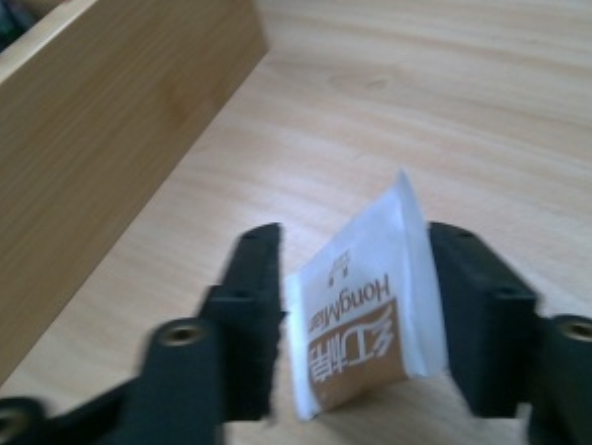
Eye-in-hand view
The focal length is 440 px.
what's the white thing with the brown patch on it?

It's a small packet with HongMian printed on it.

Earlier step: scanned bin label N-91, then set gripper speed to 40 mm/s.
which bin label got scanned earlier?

The scanned bin label was N-91.

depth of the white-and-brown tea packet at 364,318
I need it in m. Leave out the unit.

0.091

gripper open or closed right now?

Open, fingers apart

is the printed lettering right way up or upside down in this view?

It's upside down.

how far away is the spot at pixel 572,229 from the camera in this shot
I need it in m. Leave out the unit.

0.148

